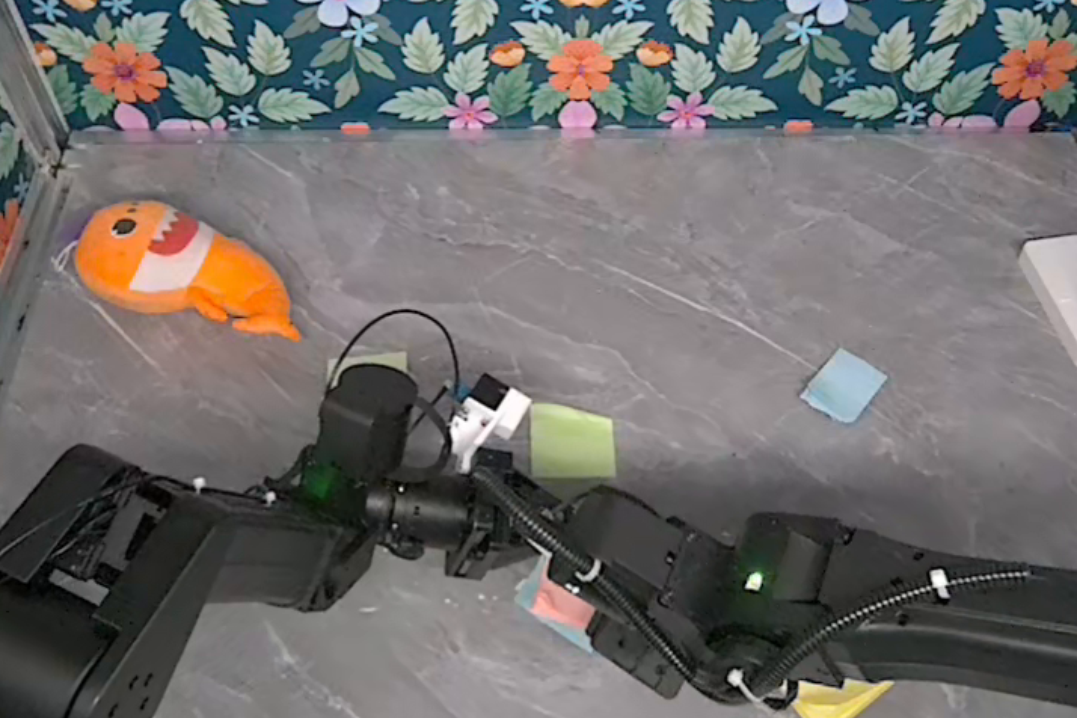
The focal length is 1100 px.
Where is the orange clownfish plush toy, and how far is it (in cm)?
(154, 257), 101.7 cm
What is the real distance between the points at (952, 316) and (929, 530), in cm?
23.2
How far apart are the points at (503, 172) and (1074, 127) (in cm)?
65.4
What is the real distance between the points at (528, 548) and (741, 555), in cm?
25.1
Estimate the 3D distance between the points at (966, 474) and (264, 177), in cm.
76.1
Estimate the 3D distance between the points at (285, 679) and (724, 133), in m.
0.735
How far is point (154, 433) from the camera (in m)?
0.994
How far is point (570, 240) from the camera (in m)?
1.138
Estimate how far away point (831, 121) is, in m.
1.261
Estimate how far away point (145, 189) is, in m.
1.191
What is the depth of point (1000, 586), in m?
0.501
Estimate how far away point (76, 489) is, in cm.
52.5
